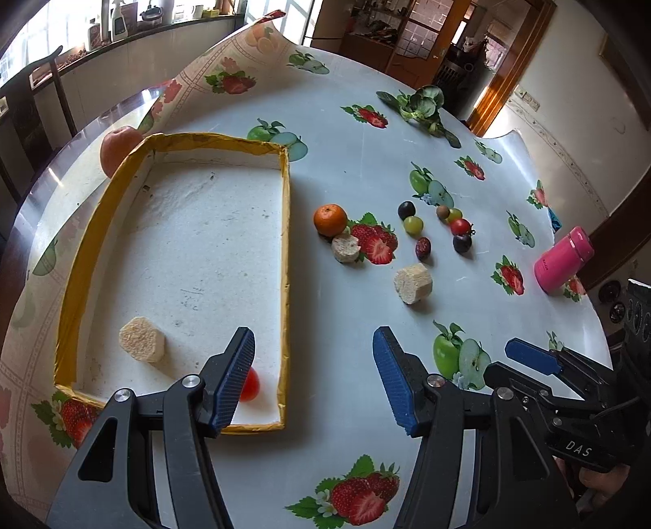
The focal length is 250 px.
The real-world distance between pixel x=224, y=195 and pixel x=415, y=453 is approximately 33.0 centimeters.
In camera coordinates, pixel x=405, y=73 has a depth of 166.0 centimeters.
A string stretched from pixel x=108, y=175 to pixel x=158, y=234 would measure 14.4 centimeters.
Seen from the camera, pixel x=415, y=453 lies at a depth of 16.5 centimeters.
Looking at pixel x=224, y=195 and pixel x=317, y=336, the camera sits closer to pixel x=317, y=336.
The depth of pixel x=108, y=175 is 23.2 centimeters.
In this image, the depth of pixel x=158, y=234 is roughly 22.2 centimeters.
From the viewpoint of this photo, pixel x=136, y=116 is 37.4 centimeters away.
